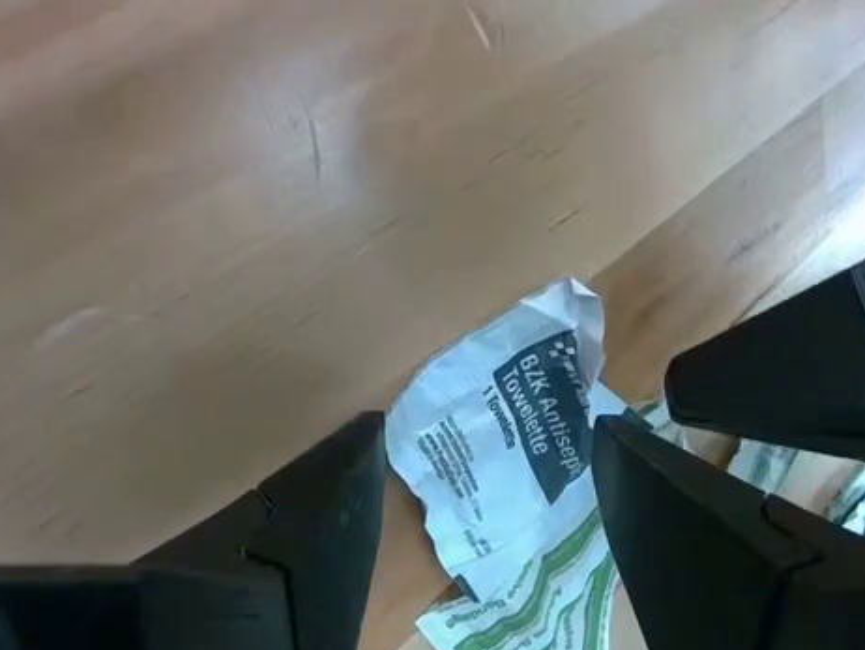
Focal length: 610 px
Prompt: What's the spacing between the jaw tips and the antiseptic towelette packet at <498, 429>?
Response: 0.7 cm

